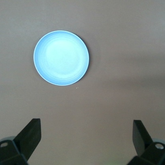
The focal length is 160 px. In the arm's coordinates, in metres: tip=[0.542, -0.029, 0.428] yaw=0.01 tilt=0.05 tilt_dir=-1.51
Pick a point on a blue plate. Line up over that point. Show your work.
Blue plate: at (61, 57)
Spot straight below the gripper: (93, 70)
Gap right in the image ≈ -0.118 m
Gap up in the image ≈ 0.053 m
Image right, in the arm's axes = (cos(yaw), sin(yaw)) = (cos(0.01), sin(0.01)) = (1.000, 0.010)
Image up, in the arm's axes = (-sin(yaw), cos(yaw)) = (-0.010, 1.000)
Move = gap right × image right + gap up × image up = -0.118 × (1.000, 0.010) + 0.053 × (-0.010, 1.000) = (-0.119, 0.052) m
Target = tip + move = (0.542, -0.029) + (-0.119, 0.052) = (0.423, 0.023) m
Length of the move = √((-0.119)² + 0.052²) = 0.130 m
Already lined up (within 0.02 m)? 0.130 ≥ 0.02, so no
